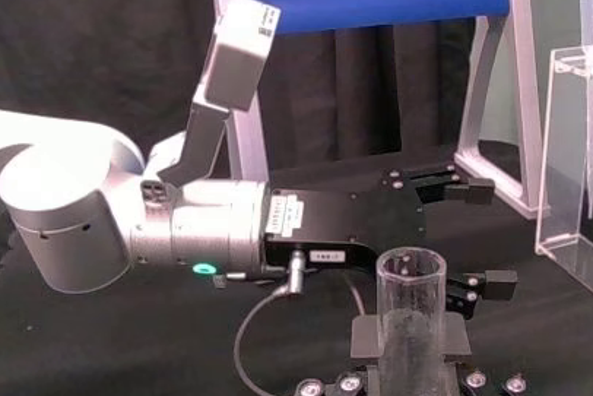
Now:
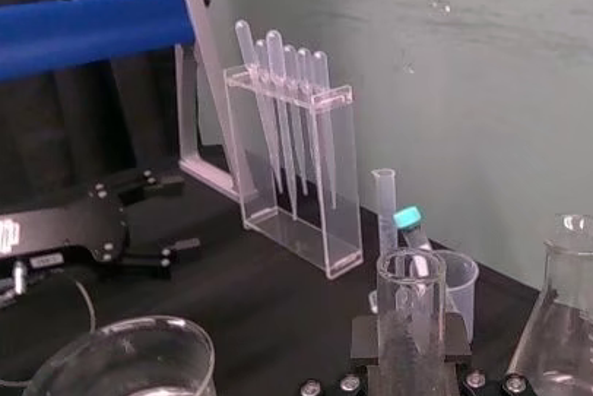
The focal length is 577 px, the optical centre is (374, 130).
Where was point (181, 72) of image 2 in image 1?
[480, 49]
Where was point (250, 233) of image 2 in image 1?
[541, 259]
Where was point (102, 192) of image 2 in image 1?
[398, 182]
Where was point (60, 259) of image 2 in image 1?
[342, 258]
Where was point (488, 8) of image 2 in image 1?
out of view
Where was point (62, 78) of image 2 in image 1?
[342, 44]
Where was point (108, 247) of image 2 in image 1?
[406, 259]
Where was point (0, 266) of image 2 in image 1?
[277, 251]
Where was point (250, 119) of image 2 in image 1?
[570, 117]
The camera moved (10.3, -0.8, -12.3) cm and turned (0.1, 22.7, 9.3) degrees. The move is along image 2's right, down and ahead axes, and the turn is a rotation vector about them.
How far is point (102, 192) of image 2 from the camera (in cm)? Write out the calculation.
In image 1: (398, 182)
Lens distortion: small
Without the rotation = (398, 182) rotated by (-0.1, -22.7, -9.3) degrees = (171, 201)
Disparity in x = 171 - 102 = 69 px
Pixels from centre = 171 - 374 = -203 px
Depth = (focal length * move right - pixels from centre * move ahead) / disparity = (577 * 10.3 - (-203) * (-12.3)) / 69 = (5943.1 - 2496.9) / 69 = 3446.2 / 69 = 49.9 cm
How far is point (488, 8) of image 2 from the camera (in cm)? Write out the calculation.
In image 1: out of view, so can't triangulate
Depth: about 82.4 cm
